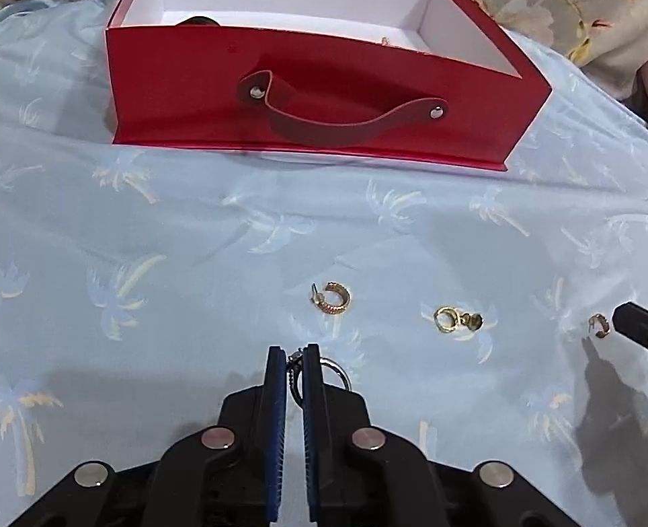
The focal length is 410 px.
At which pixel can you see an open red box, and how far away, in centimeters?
(327, 83), 24.8 centimeters

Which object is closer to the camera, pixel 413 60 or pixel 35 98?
pixel 413 60

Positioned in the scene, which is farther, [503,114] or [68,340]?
[503,114]

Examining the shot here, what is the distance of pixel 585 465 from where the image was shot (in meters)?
0.178

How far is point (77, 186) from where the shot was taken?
0.726ft

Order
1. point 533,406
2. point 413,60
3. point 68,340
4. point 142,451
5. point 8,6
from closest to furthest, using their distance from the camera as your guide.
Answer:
1. point 142,451
2. point 68,340
3. point 533,406
4. point 413,60
5. point 8,6

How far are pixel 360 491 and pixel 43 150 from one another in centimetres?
28.9

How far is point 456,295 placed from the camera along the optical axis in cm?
23.6

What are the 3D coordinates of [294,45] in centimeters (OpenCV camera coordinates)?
(-1.6, -12.9, 22.2)

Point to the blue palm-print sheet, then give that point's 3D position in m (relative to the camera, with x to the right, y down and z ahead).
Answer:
[25, 217], at (-0.176, -0.026, 0.198)

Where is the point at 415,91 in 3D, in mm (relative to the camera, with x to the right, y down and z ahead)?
(65, -117, 264)

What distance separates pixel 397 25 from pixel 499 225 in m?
0.314

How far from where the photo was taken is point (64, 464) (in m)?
0.130

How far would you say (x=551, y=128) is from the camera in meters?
0.446

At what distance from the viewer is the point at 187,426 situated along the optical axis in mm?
156

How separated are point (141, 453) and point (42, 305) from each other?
0.298 ft

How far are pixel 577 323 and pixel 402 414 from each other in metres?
0.154

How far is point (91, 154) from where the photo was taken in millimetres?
240

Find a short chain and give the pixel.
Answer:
(335, 373)

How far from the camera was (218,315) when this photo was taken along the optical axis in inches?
7.59
